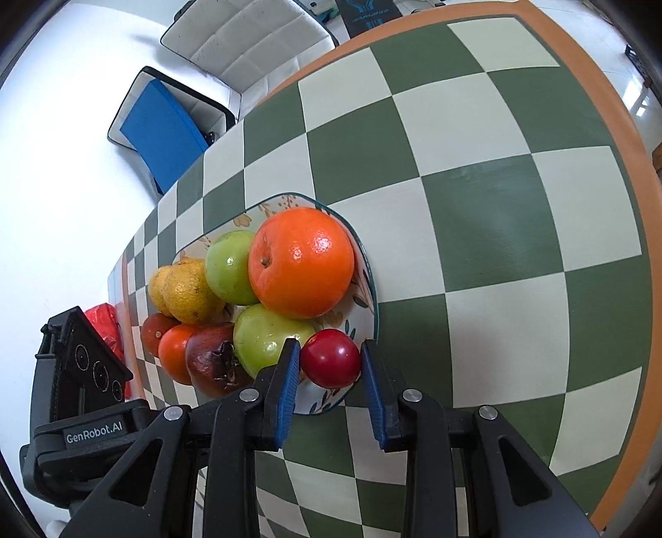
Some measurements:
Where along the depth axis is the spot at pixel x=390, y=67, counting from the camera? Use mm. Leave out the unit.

149

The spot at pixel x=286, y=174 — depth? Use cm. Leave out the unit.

20.3

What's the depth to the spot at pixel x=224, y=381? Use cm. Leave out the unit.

16.1

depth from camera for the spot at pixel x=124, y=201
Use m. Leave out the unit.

0.754

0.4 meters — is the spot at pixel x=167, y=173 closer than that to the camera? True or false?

False.

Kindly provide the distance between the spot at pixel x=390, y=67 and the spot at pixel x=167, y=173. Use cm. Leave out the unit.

92.8

